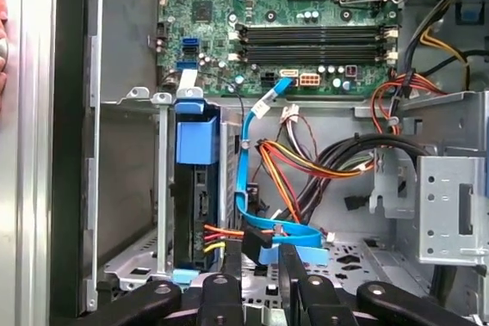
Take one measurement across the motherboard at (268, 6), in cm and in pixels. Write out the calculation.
Physical span ≈ 24.2 cm
Edge pixels: (159, 6), (398, 6)
Apparent span = 398 − 159 = 239 px
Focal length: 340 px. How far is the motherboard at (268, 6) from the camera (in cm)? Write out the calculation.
Depth = focal length × physical span / apparent span = 340 × 24.2 / 239 = 34.4 cm
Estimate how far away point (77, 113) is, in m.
0.21
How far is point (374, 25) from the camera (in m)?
0.33
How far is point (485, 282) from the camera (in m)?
0.19
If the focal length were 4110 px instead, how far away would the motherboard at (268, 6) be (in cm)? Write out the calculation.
Depth = focal length × physical span / apparent span = 4110 × 24.2 / 239 = 416.2 cm
